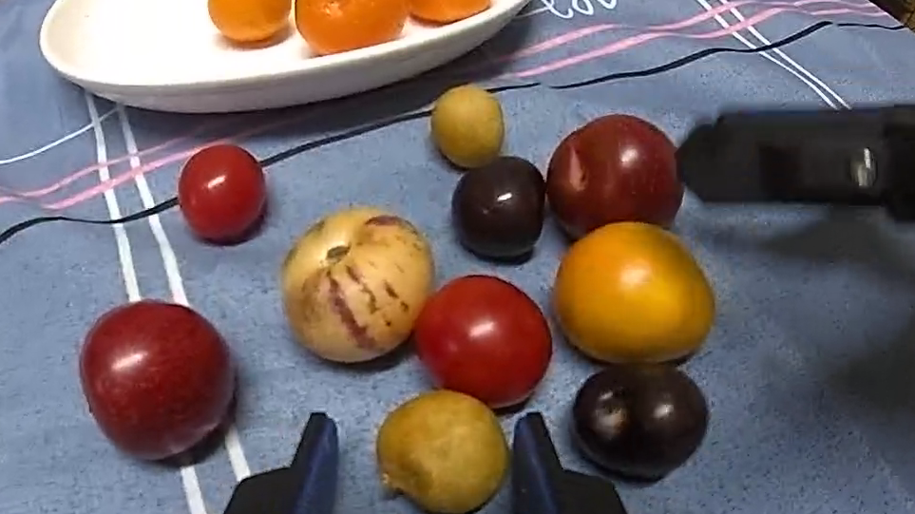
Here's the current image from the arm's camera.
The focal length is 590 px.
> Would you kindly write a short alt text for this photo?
Assorted colourful round fruits lie on a blue patterned cloth near a white dish, with dark gripper parts in view.
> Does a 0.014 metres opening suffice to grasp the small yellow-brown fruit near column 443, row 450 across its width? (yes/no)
No.
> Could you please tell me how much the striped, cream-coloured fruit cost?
I'm sorry, but the photo doesn't show what it cost.
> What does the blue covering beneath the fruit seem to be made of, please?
Woven fabric, it seems.
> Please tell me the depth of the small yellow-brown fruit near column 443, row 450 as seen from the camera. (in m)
0.114
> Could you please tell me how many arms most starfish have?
Five arms.
